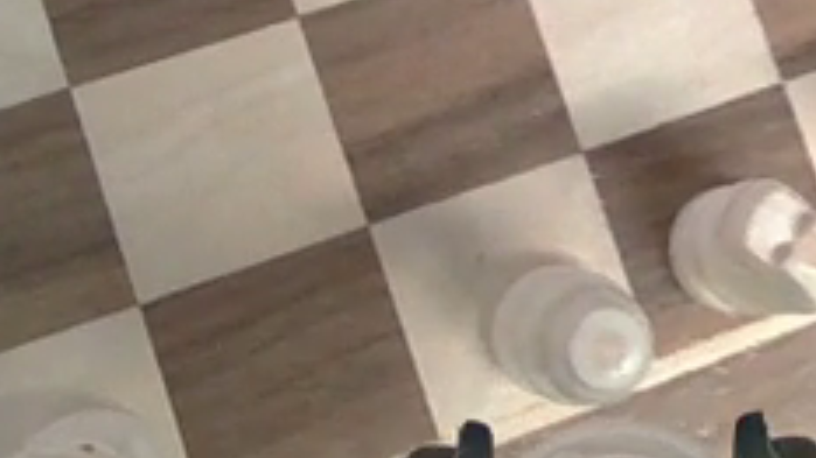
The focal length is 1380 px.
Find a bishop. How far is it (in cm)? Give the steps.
Location: (572, 330)
Edges: (540, 392), (600, 273)
Apparent size = √((600 − 540)² + (392 − 273)²) = 133 px
Physical size ≈ 1.5 cm
Depth = focal length × physical size / apparent size = 1380 × 1.5 / 133 = 15.6 cm
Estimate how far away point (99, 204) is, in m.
0.176
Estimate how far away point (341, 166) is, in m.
0.183
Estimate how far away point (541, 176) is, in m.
0.187
